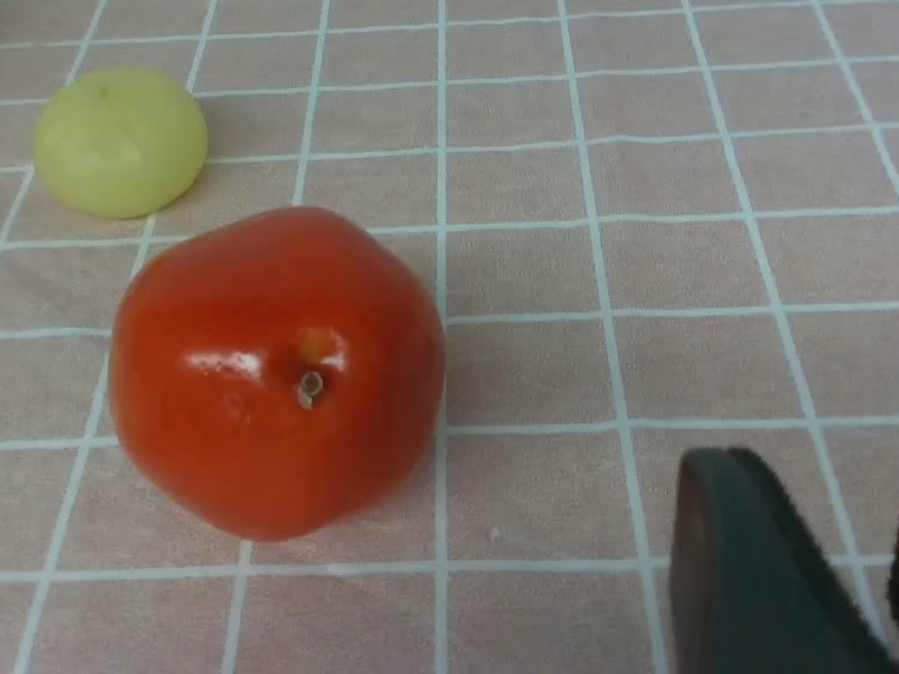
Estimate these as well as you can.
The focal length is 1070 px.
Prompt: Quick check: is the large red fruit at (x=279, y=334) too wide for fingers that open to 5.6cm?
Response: yes

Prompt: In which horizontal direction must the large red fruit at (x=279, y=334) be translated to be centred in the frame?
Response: right

